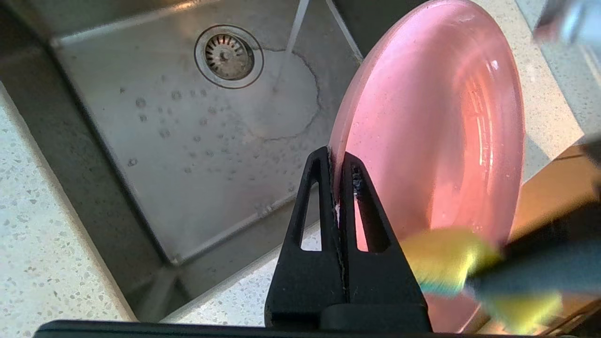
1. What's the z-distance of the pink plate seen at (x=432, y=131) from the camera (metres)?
0.192
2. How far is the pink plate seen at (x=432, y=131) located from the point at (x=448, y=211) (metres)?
0.057
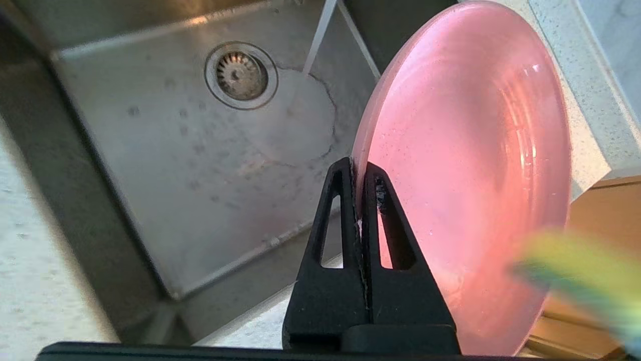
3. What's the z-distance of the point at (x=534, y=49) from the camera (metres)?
0.176
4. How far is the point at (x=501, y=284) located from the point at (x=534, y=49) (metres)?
0.135
